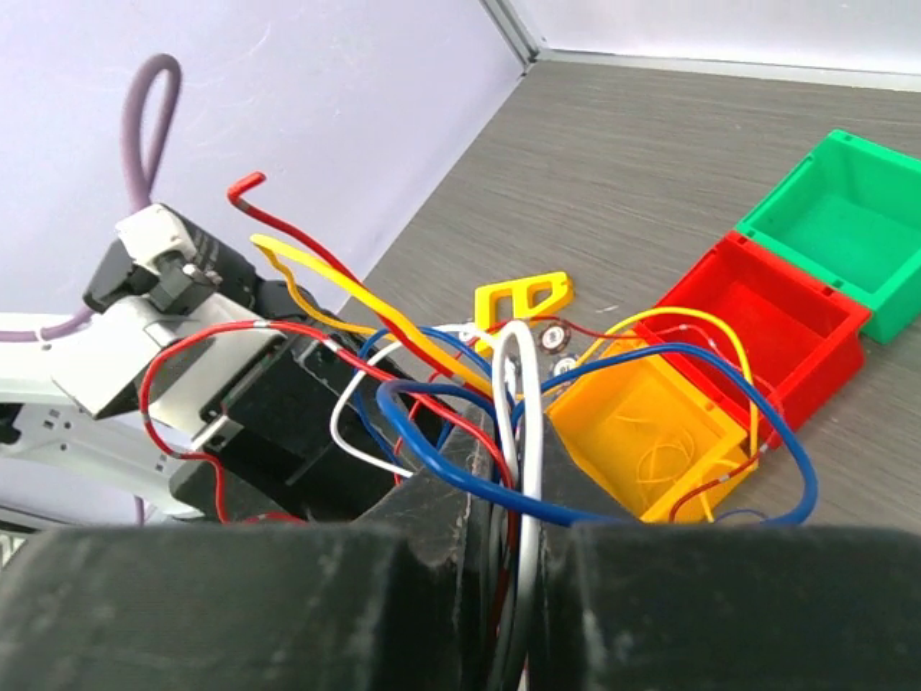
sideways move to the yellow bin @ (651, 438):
11.9 cm right.
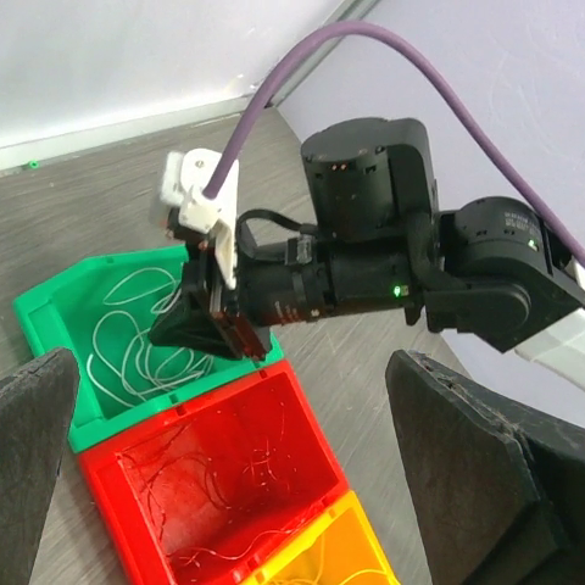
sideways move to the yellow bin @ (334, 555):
7.6 cm right.
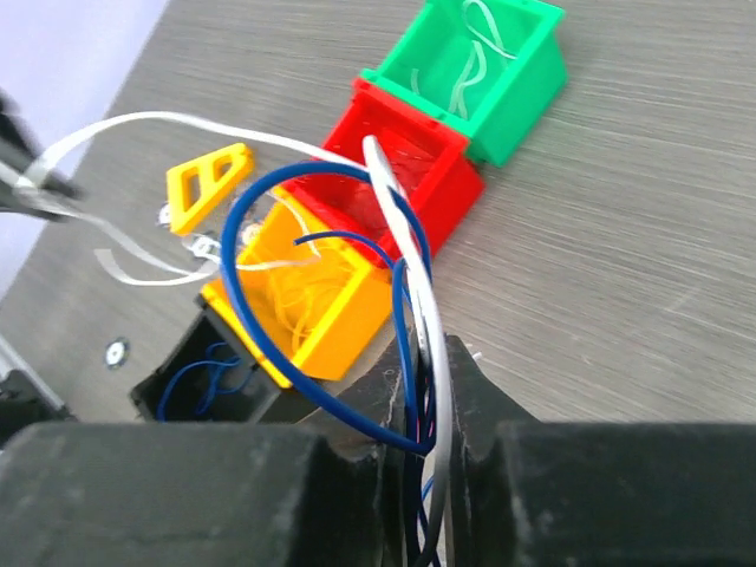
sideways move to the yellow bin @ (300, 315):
13.4 cm left.
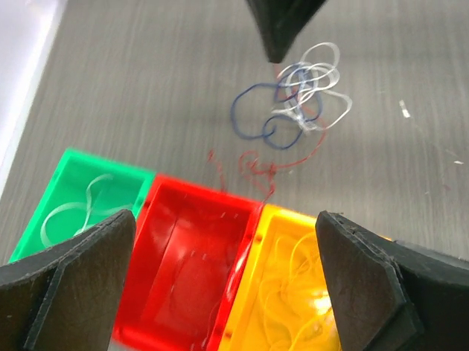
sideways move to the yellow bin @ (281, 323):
5.2 cm right.
